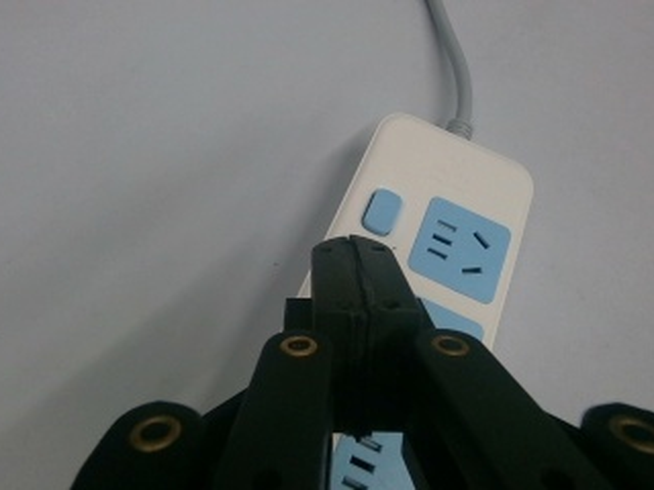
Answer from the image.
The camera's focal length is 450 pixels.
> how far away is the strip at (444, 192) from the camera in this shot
180mm.
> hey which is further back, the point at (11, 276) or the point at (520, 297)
The point at (520, 297).
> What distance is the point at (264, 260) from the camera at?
188mm.
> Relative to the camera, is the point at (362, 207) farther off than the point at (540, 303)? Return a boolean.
False
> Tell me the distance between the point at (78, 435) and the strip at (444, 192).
165mm.
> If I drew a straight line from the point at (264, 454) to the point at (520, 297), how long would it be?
178mm.
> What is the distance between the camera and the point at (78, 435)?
154mm.
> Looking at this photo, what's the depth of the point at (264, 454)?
51mm.
